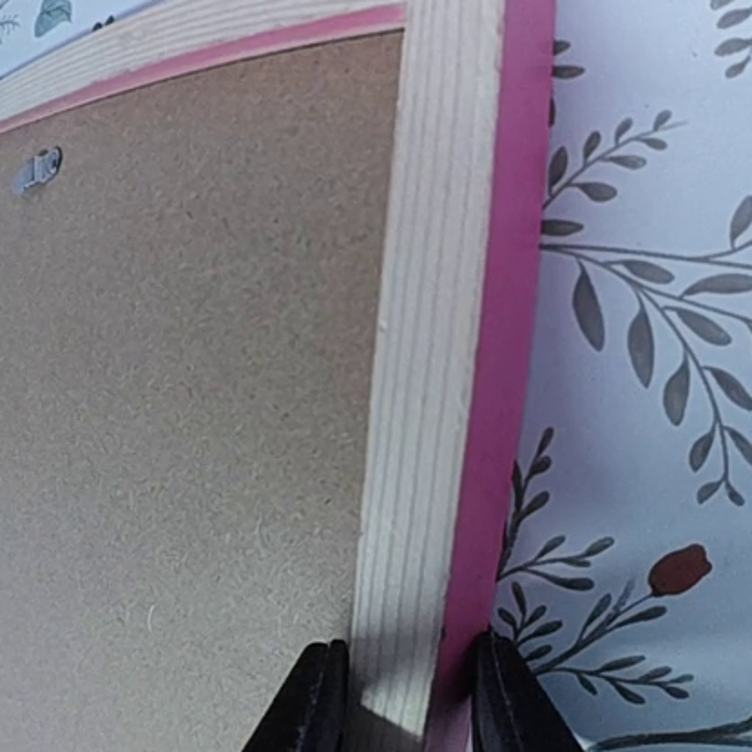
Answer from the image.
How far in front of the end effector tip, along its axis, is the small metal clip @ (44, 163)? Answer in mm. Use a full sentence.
For the fingertips to be even with the small metal clip @ (44, 163), the arm must advance 101 mm.
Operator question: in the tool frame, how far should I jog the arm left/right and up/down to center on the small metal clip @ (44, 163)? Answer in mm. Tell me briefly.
Move 105 mm to the left and 70 mm up.
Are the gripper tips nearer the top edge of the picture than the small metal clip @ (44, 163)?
No.
